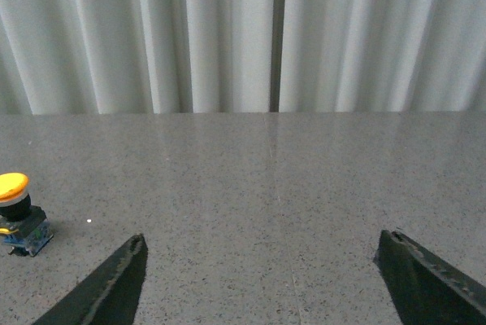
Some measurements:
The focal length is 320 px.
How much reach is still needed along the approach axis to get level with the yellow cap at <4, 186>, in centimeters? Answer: 16.2
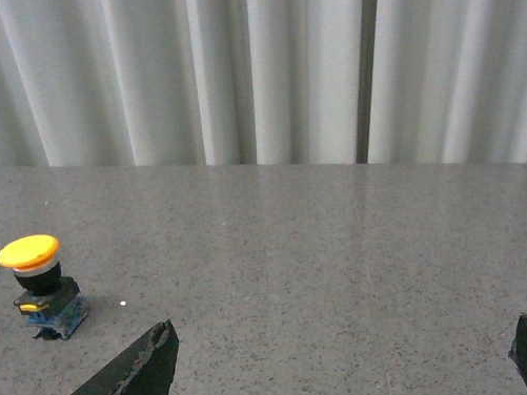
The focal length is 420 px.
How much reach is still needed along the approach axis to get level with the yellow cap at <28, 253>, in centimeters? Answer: 17.2
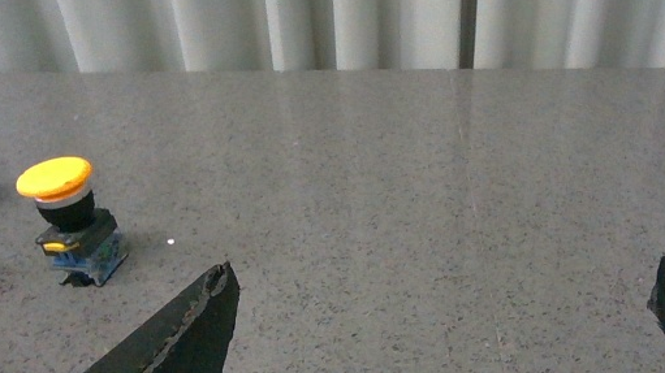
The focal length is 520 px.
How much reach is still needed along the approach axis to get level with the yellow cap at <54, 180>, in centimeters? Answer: 17.1
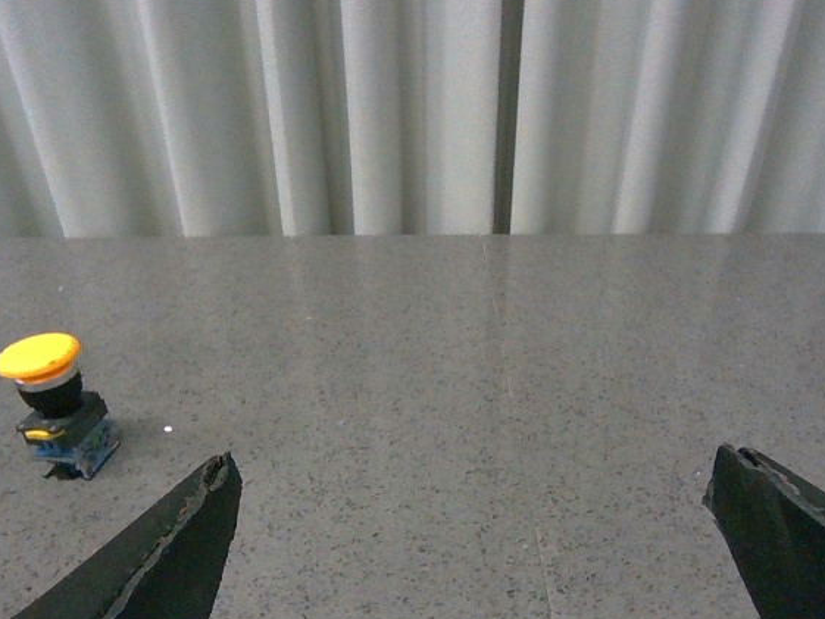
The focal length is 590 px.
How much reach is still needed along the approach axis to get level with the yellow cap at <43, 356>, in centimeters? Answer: 17.4
